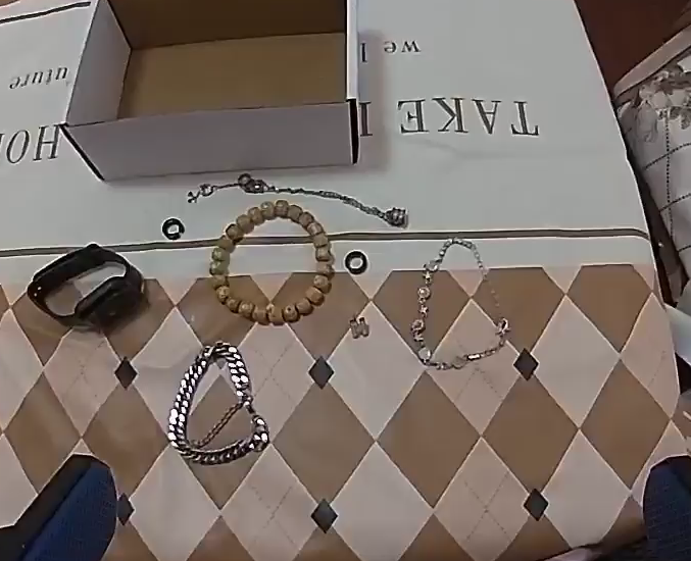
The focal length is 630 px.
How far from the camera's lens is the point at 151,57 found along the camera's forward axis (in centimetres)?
44.2

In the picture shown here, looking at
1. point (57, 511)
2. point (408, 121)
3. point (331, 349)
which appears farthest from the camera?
point (408, 121)

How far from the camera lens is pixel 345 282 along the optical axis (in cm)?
38.2

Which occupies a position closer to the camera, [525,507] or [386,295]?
[525,507]

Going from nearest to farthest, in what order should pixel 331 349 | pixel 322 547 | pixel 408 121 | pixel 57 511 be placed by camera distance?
pixel 57 511, pixel 322 547, pixel 331 349, pixel 408 121

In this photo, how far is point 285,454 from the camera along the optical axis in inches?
13.78

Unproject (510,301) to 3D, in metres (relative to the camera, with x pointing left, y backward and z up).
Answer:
(-0.100, -0.374, -0.013)

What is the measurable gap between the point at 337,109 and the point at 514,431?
0.21 meters

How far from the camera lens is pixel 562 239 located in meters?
0.38

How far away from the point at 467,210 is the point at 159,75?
0.802ft

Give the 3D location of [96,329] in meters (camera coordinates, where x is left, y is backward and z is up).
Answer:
(0.157, -0.376, -0.031)

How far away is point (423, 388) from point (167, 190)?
0.687ft

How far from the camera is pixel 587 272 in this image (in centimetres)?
37.6

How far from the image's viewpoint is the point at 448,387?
14.11 inches

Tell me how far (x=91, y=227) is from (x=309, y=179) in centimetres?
15.2

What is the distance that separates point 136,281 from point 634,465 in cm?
32.2

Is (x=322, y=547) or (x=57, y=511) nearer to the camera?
(x=57, y=511)

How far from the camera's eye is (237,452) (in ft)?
1.15

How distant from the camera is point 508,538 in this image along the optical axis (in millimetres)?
328

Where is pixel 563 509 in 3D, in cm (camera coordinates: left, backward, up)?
(-12.5, -33.2, -13.3)

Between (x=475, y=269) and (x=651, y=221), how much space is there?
50.6 cm

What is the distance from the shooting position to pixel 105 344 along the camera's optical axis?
0.37m
